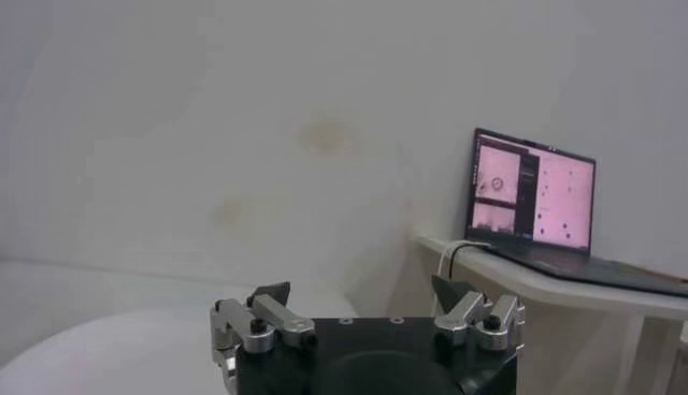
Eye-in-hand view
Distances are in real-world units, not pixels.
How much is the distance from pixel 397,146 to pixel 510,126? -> About 29.5 centimeters, straight-line.
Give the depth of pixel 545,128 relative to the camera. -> Pixel 545,128 sits about 86.7 centimeters away.
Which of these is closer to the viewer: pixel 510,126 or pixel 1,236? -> I'd say pixel 1,236.
